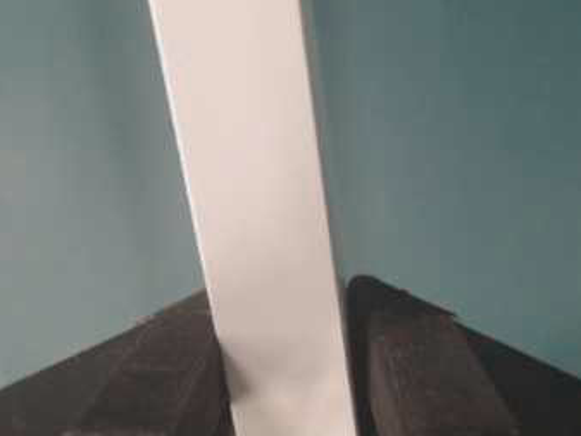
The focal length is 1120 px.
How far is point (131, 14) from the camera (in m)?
0.430
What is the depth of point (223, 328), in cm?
12.9
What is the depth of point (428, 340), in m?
0.117
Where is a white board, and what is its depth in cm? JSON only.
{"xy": [242, 130], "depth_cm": 12.0}
